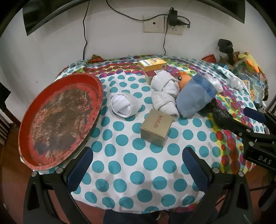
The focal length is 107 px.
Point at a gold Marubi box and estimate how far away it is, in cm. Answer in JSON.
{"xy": [156, 127], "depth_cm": 16.6}
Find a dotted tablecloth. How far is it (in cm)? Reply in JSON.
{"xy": [131, 165], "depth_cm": 17.3}
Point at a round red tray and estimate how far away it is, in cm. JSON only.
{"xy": [58, 118], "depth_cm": 24.1}
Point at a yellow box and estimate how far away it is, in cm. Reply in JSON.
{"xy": [152, 64], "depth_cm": 31.3}
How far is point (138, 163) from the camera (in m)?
0.175
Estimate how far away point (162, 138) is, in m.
0.161
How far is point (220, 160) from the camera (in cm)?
15.7
